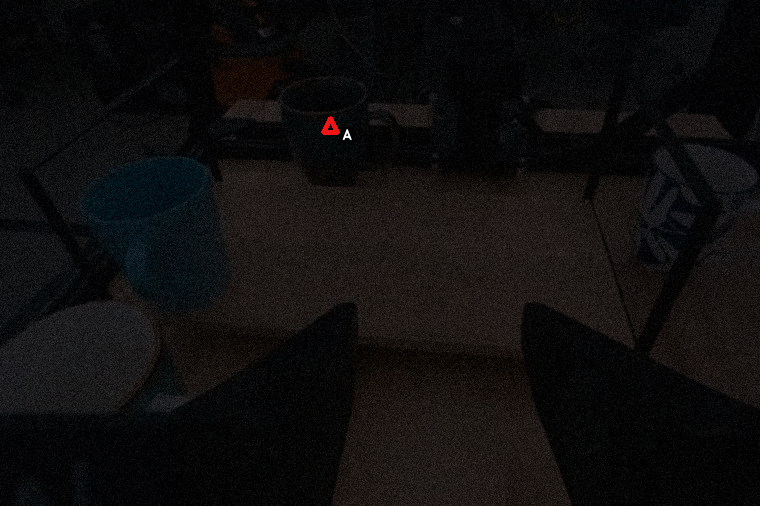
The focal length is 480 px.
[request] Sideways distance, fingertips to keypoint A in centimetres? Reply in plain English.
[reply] 9.1 centimetres left, roughly.
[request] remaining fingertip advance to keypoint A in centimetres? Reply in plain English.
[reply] 42.4 centimetres.
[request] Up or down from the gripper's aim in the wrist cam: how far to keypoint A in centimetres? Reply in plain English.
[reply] Move 0.5 centimetres up.
